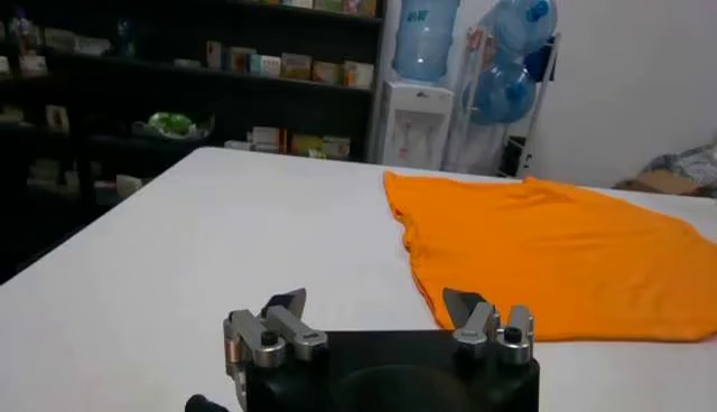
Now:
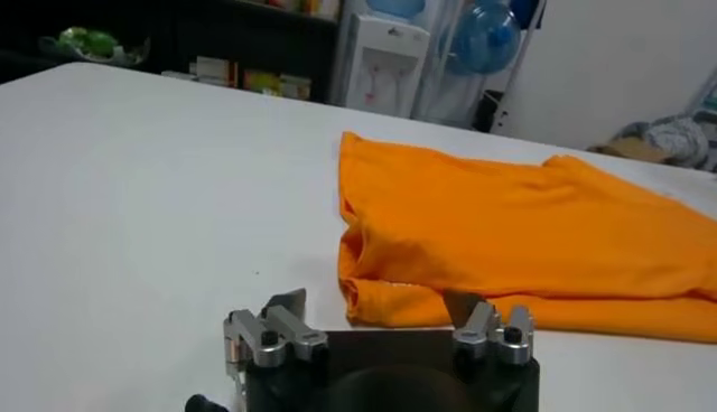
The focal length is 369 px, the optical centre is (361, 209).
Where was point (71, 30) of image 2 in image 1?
[157, 115]
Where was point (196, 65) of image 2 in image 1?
[252, 134]
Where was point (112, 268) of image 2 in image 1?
[281, 272]
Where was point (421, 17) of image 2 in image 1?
[444, 80]
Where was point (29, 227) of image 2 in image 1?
[229, 253]
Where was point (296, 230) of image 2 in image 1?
[377, 251]
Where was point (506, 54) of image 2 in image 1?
[524, 104]
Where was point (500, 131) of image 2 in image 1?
[526, 172]
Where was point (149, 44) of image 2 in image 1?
[214, 119]
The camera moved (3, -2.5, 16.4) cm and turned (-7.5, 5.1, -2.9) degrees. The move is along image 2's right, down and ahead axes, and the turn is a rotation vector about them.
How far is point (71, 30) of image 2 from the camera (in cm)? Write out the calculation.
Match in image 1: (157, 115)
Lens distortion: small
With the camera's turn undone = (157, 115) rotated by (7.5, -5.1, 2.9) degrees = (108, 42)
Disparity in x = 108 - 71 = 37 px
Pixels from centre = 108 - 361 = -253 px
Depth = (focal length · move right - pixels from centre · move ahead) / disparity = (369 · 3 - (-253) · 16.4) / 37 = (1107 - (-4149.2)) / 37 = 5256.2 / 37 = 142.1 cm
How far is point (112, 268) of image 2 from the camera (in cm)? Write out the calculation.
Match in image 1: (281, 272)
Lens distortion: small
With the camera's turn undone = (281, 272) rotated by (7.5, -5.1, 2.9) degrees = (245, 219)
Disparity in x = 245 - 112 = 133 px
Pixels from centre = 245 - 361 = -116 px
Depth = (focal length · move right - pixels from centre · move ahead) / disparity = (369 · 3 - (-116) · 16.4) / 133 = (1107 - (-1902.4)) / 133 = 3009.4 / 133 = 22.6 cm
